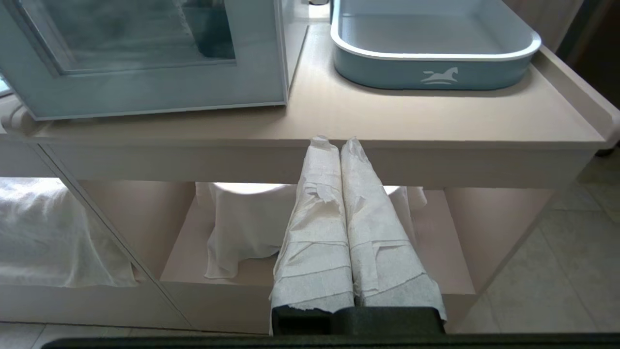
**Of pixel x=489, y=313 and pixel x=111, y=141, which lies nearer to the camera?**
pixel x=111, y=141

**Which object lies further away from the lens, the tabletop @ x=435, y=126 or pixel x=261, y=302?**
pixel x=261, y=302

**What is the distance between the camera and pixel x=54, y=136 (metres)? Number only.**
0.460

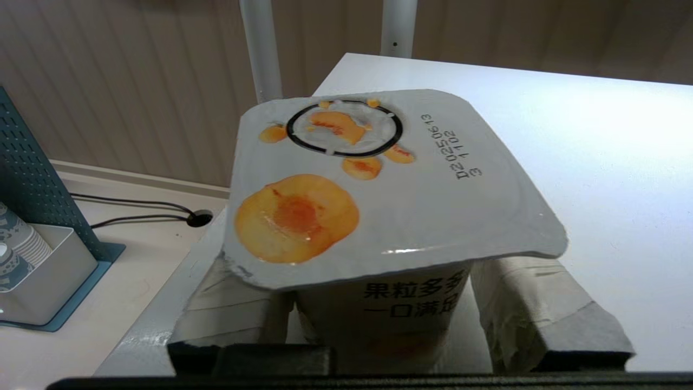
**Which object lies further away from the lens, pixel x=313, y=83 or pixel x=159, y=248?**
pixel x=159, y=248

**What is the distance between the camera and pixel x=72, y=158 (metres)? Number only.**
0.894

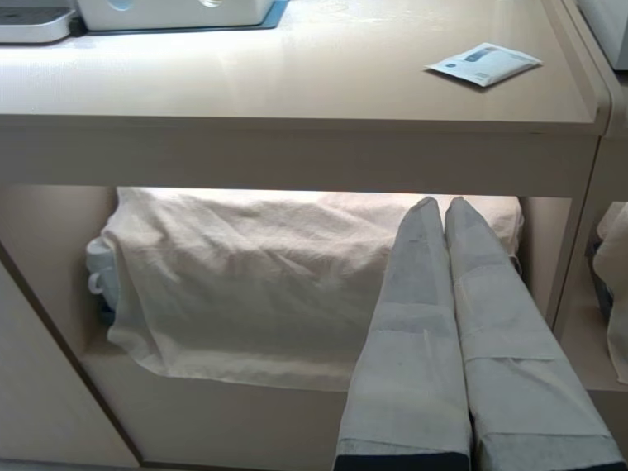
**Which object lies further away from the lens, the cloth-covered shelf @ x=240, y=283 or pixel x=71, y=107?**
cloth-covered shelf @ x=240, y=283

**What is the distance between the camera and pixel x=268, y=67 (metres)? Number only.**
0.732

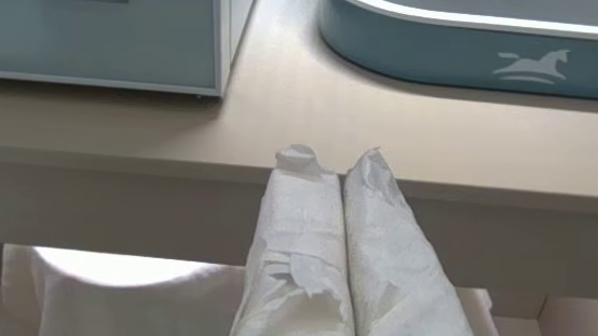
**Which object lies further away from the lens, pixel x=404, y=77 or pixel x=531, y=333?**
pixel x=531, y=333

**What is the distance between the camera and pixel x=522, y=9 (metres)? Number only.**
0.704

